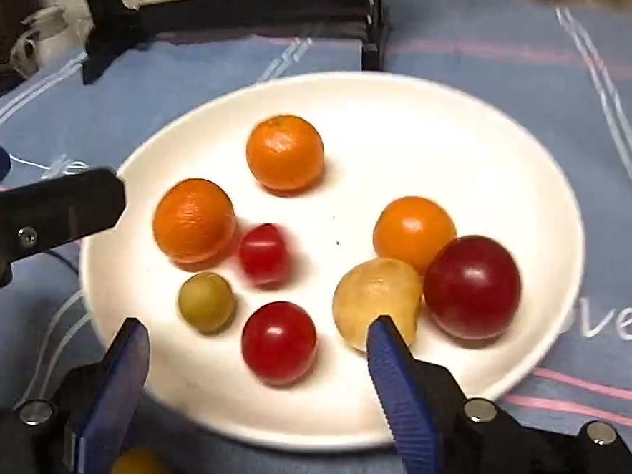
Grasp planning: width of the smaller red fruit at <264, 258>?
Answer: 2cm
Between the smaller red fruit at <264, 258> and the white plate at <395, 134>, which is at greater depth?
A. the white plate B. the smaller red fruit
Answer: A.
